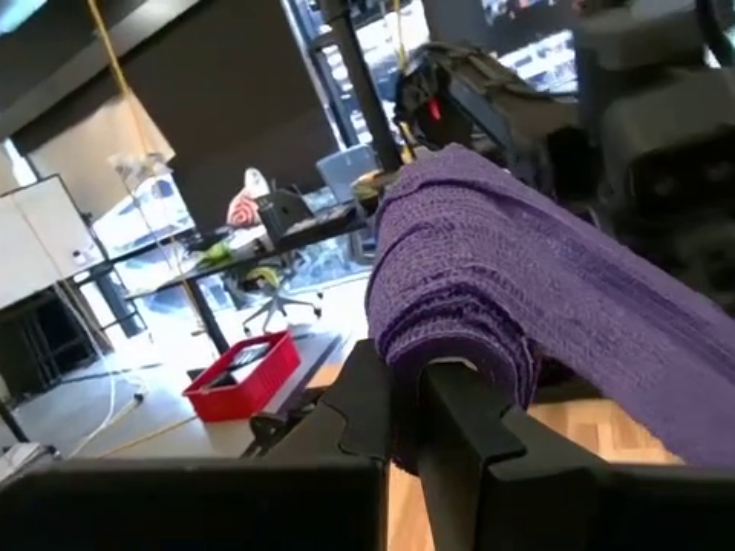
greater camera distance (the point at [290, 244], the point at [65, 358]) ... the point at [65, 358]
the point at [219, 247] depth estimate ... 2.57 m
direct distance the point at [219, 247]–the point at [65, 358] ... 2.45 m
straight-line distance the point at [265, 386] to the point at [573, 507] ... 2.67 m
the point at [573, 507] observed depth ... 0.04 m
